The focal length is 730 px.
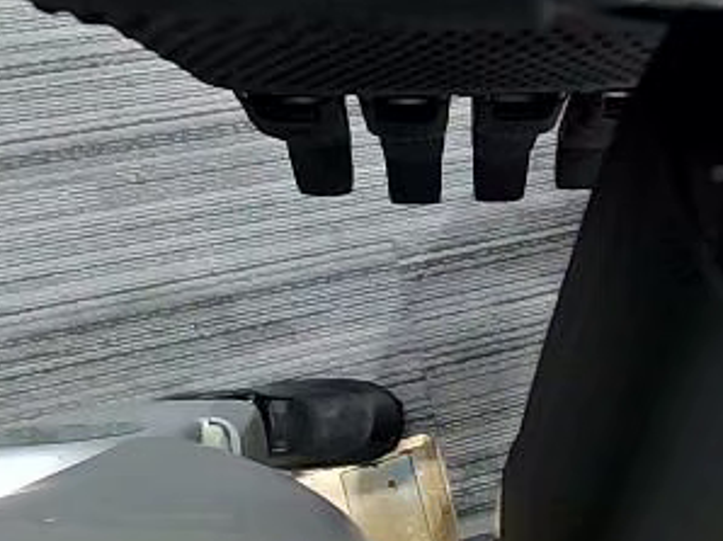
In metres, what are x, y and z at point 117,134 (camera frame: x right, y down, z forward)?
(-0.192, -0.109, 0.630)

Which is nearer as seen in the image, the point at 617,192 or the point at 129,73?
the point at 617,192

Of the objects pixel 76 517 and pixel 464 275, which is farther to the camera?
pixel 464 275

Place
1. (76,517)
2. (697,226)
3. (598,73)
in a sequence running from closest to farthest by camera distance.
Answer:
(697,226), (598,73), (76,517)

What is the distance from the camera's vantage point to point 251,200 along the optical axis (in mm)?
620

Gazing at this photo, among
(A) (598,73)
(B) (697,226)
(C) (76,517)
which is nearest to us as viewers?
(B) (697,226)

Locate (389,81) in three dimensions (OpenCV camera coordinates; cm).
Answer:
(0.4, -2.2, 8.7)

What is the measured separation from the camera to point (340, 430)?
0.563 meters

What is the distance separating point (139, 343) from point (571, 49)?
571mm

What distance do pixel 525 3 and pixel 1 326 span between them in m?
0.627

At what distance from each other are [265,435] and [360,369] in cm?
10.8

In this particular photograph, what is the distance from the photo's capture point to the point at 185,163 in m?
0.626

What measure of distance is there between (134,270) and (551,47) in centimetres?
57.6

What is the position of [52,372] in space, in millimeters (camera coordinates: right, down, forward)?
(-233, 79, 603)

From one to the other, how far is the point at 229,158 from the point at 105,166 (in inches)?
3.76

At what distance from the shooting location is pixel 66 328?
60.6 cm

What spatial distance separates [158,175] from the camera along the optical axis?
62.4 cm

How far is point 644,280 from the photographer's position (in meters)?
0.051

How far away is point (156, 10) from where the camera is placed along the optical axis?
0.232 feet

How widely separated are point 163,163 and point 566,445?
0.599m

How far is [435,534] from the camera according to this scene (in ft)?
1.870

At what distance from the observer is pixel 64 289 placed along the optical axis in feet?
2.003

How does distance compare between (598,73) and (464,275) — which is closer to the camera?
(598,73)
